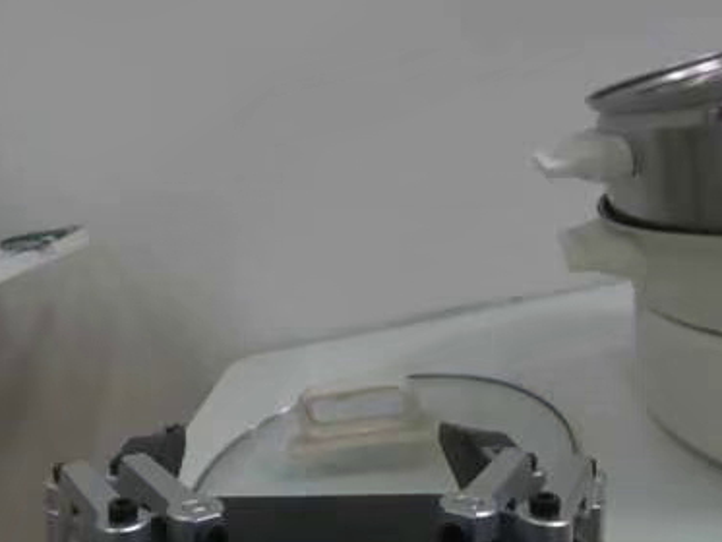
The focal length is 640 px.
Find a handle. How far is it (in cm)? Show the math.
Pixel: (591, 155)
Endpoints: (541, 150), (632, 160)
Apparent size = sqrt((632 - 541)^2 + (160 - 150)^2) = 92 px
Physical size ≈ 5.3 cm
Depth = focal length * physical size / apparent size = 640 * 5.3 / 92 = 36.9 cm
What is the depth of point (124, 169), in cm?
77.0
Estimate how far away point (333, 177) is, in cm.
72.3
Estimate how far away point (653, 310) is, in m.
0.38
